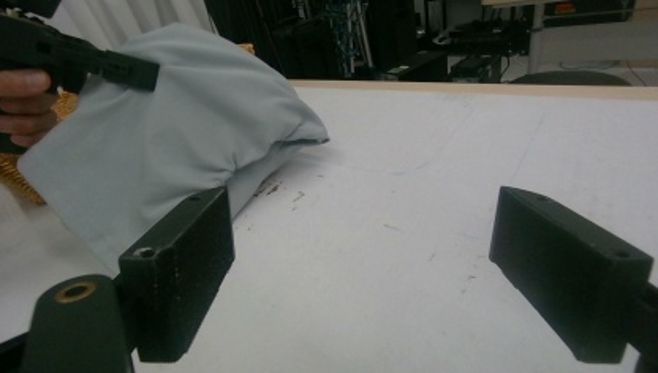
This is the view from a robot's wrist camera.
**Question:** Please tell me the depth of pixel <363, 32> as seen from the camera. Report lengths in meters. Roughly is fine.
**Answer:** 2.40

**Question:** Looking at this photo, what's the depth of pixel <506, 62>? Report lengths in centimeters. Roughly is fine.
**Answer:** 234

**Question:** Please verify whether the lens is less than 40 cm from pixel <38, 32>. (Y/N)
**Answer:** Y

